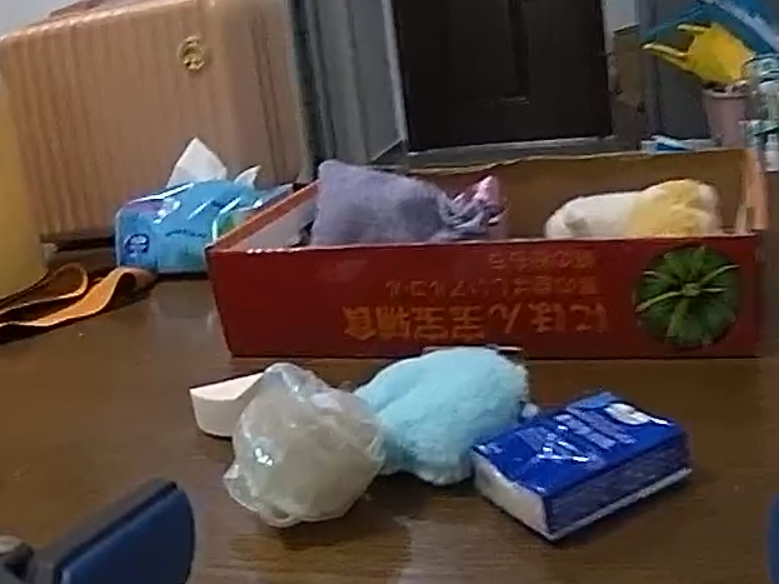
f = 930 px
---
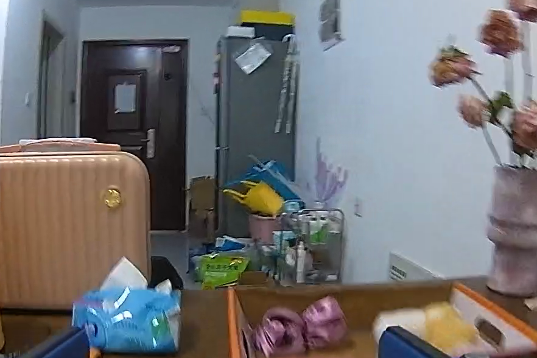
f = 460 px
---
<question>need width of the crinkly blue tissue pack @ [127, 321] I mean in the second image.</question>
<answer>About 5.3 inches.</answer>
